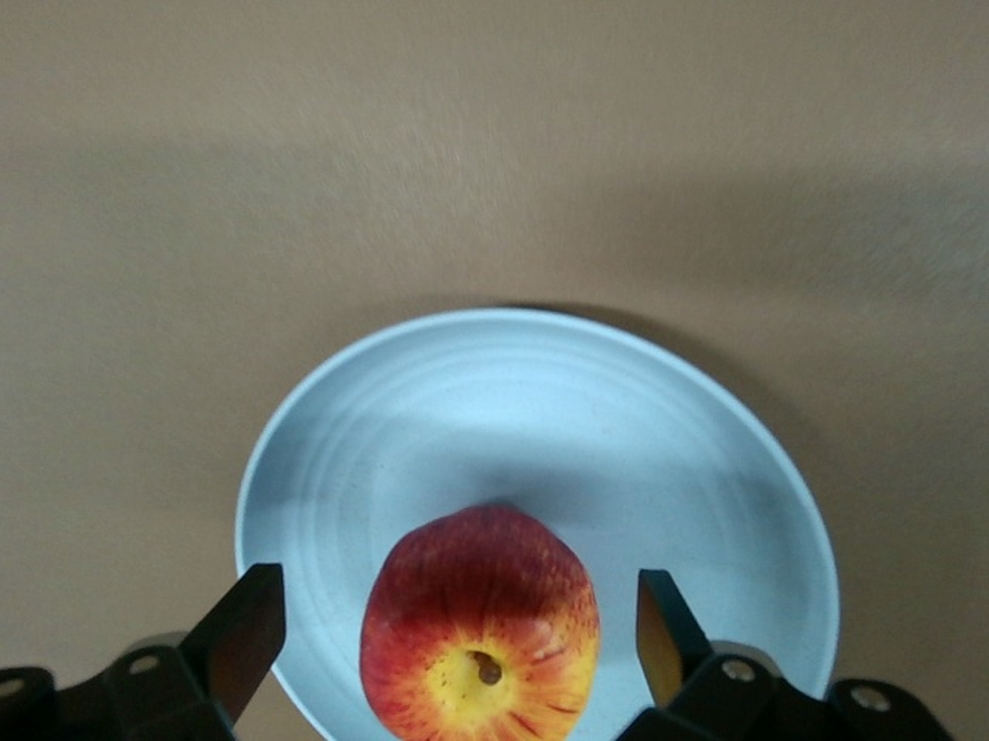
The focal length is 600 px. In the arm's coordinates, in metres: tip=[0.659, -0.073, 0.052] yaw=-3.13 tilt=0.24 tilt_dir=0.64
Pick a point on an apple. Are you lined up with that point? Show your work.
Apple: at (479, 627)
Spot straight below the gripper: (461, 603)
Offset right in the image: about 0.006 m
Offset up in the image: about -0.001 m
Image right, in the arm's axes = (cos(yaw), sin(yaw)) = (cos(-3.13), sin(-3.13)) = (-1.000, -0.012)
Image up, in the arm's axes = (-sin(yaw), cos(yaw)) = (0.012, -1.000)
Move = offset right * image right + offset up * image up = 0.006 * (-1.000, -0.012) + (-0.001) * (0.012, -1.000) = (-0.006, 0.001) m
New position = tip + move = (0.659, -0.073) + (-0.006, 0.001) = (0.653, -0.072) m
Distance to move = sqrt((-0.006)^2 + 0.001^2) = 0.006 m
Lined up (within 0.02 m)? 0.006 < 0.02, so yes
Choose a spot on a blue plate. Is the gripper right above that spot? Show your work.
Blue plate: at (541, 419)
Spot straight below the gripper: (461, 603)
Offset right in the image: about 0.015 m
Offset up in the image: about 0.040 m
Image right, in the arm's axes = (cos(yaw), sin(yaw)) = (cos(-3.13), sin(-3.13)) = (-1.000, -0.012)
Image up, in the arm's axes = (-sin(yaw), cos(yaw)) = (0.012, -1.000)
Move = offset right * image right + offset up * image up = 0.015 * (-1.000, -0.012) + 0.040 * (0.012, -1.000) = (-0.015, -0.040) m
New position = tip + move = (0.659, -0.073) + (-0.015, -0.040) = (0.644, -0.113) m
Distance to move = sqrt((-0.015)^2 + (-0.040)^2) = 0.043 m
Lined up (within 0.02 m)? 0.043 >= 0.02, so no
